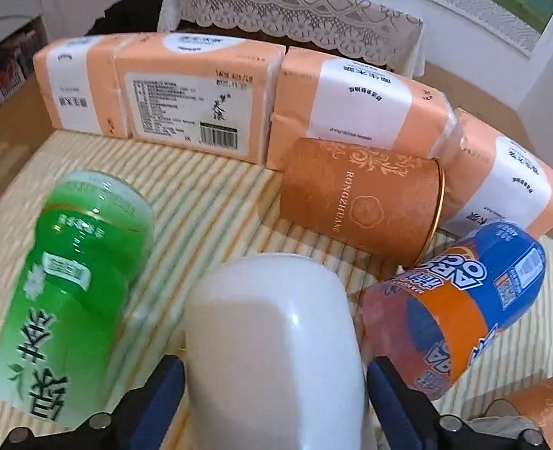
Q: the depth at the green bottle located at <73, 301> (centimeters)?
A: ~10.7 centimeters
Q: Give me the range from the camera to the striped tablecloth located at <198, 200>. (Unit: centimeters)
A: ~21.0 centimeters
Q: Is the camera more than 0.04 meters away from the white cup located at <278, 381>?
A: Yes
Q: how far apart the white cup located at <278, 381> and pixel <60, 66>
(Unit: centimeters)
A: ~27.8 centimeters
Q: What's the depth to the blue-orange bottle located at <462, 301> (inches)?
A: ~4.7 inches
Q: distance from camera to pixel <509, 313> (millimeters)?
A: ~126 millimeters
